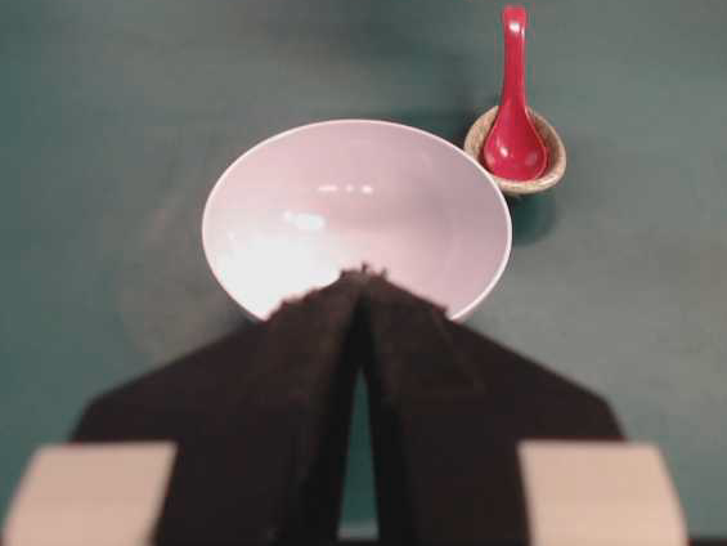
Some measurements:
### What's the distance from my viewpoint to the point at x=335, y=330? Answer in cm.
9.1 centimetres.

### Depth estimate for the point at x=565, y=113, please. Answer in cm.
51.7 centimetres.

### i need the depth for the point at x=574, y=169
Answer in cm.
48.3 centimetres.

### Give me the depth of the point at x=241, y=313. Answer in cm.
41.4 centimetres.

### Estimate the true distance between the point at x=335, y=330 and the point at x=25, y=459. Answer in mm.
312 millimetres.

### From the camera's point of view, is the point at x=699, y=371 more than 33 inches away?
No.

